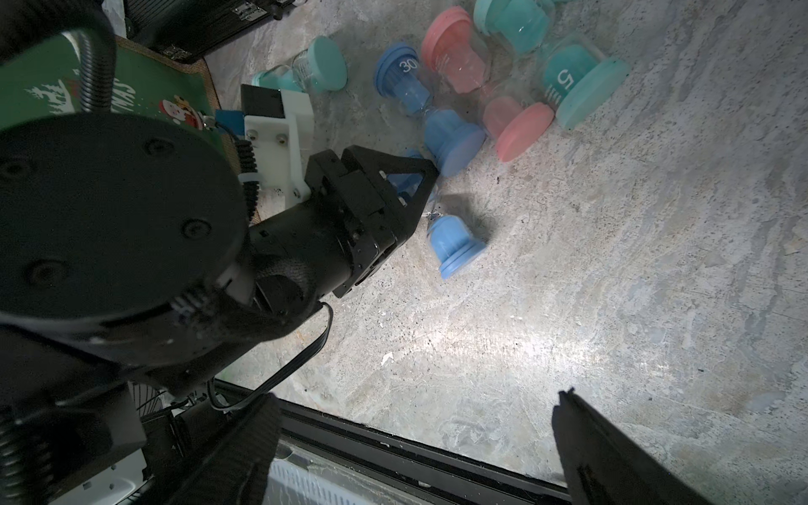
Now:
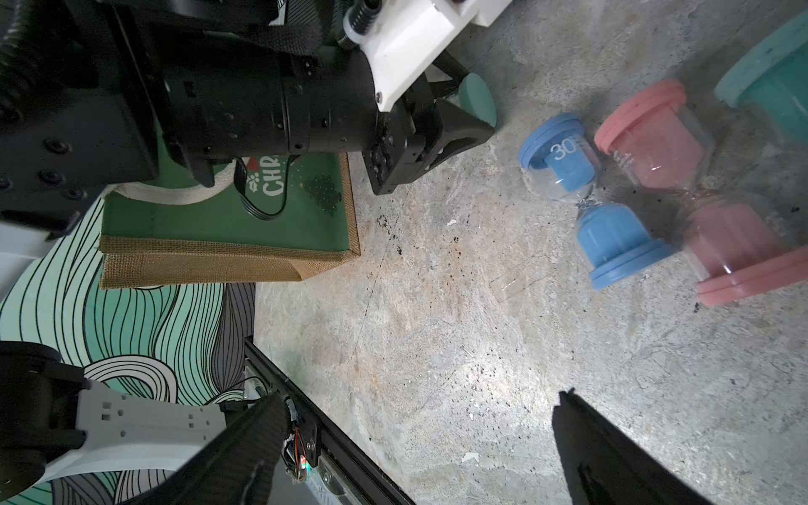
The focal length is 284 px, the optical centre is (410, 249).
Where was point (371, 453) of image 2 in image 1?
[309, 402]
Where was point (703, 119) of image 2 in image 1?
[488, 40]
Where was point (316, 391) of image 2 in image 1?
[245, 374]
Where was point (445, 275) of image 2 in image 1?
hidden
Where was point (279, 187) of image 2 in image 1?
hidden
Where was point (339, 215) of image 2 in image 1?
hidden
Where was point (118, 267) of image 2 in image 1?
out of view
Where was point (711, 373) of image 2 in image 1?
[519, 218]
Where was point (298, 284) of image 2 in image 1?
hidden
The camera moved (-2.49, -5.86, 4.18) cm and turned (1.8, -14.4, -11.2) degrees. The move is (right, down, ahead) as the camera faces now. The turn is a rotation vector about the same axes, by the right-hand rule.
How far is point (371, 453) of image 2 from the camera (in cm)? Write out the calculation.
Match in image 1: (309, 402)
Lens distortion: small, but non-square pixels can throw off triangulation
Estimated depth ≈ 36.2 cm
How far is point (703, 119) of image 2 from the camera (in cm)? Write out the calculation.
Match in image 1: (488, 40)
Lens distortion: small, but non-square pixels can throw off triangulation
Estimated depth ≈ 16.5 cm
